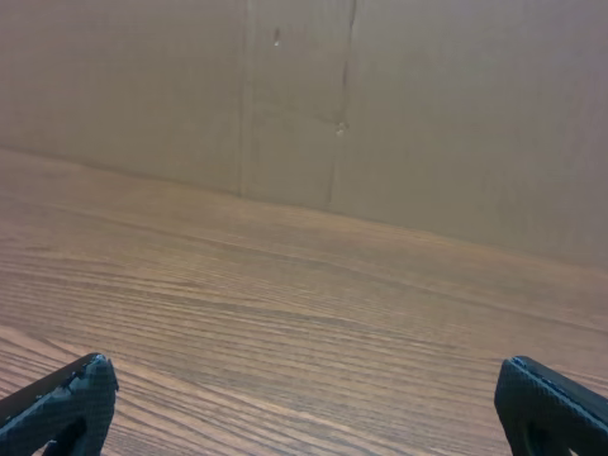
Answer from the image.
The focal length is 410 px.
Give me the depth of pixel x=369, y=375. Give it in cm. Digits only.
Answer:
34.6
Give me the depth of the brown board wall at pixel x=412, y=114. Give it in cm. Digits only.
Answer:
55.7
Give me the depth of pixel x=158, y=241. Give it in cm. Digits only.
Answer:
51.0
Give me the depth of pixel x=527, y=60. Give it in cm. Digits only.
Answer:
49.9
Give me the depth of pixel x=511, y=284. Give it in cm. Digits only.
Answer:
50.7
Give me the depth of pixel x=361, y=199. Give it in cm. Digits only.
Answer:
62.4
